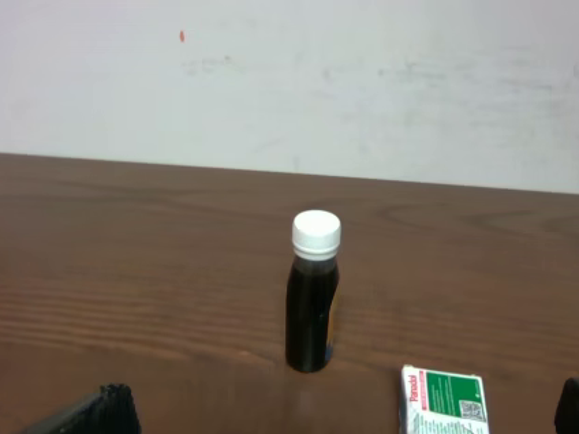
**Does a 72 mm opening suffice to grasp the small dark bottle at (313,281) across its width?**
Yes

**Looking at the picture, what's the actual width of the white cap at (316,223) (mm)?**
28

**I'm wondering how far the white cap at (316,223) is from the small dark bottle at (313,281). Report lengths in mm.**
38

